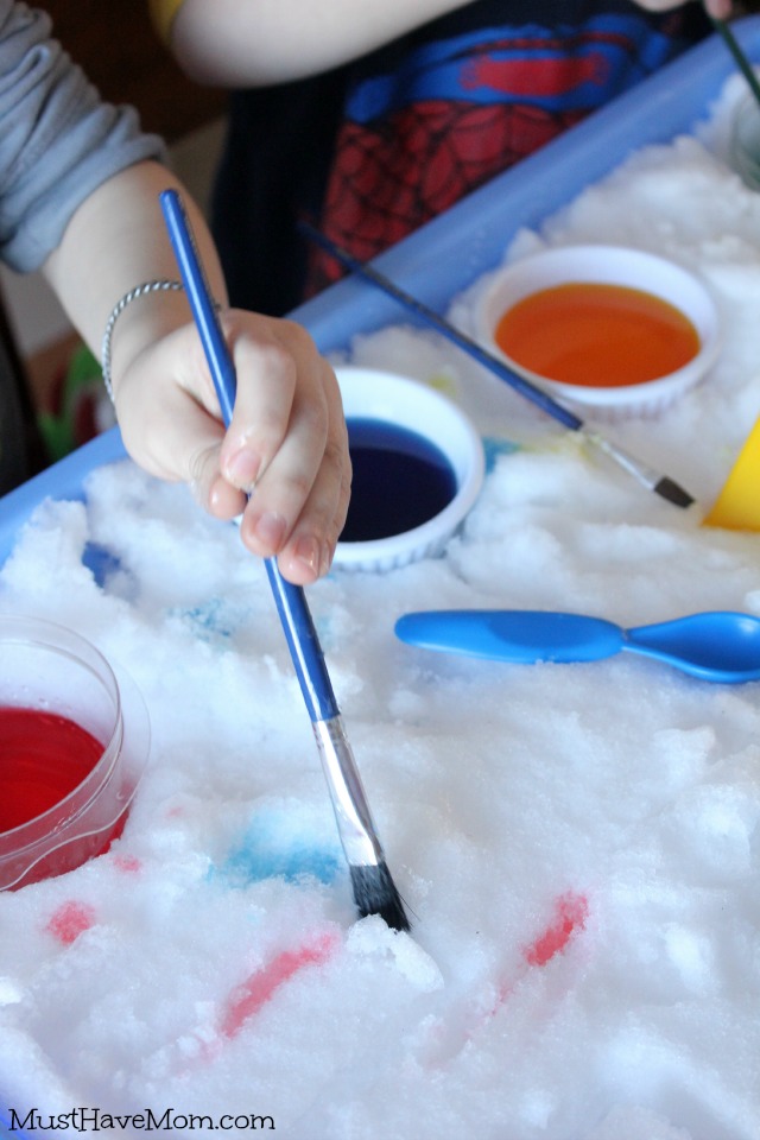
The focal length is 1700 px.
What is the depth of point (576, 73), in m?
0.718
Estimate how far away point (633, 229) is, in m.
0.637
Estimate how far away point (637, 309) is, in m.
0.605
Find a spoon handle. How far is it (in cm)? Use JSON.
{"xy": [512, 633], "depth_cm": 49.4}
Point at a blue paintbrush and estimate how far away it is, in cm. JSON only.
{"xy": [297, 624], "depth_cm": 43.8}
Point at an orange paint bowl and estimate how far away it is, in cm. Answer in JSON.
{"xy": [601, 328], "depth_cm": 60.1}
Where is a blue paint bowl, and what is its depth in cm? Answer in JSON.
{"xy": [405, 470], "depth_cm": 54.9}
